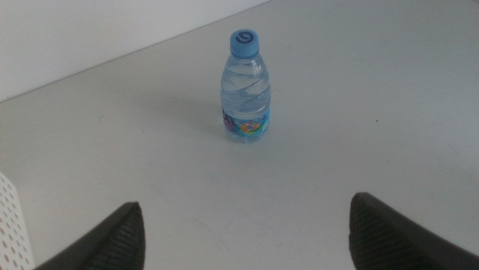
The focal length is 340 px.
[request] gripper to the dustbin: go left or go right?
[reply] left
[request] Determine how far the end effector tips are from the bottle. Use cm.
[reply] 29.7
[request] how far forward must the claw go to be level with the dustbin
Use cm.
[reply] 23.2
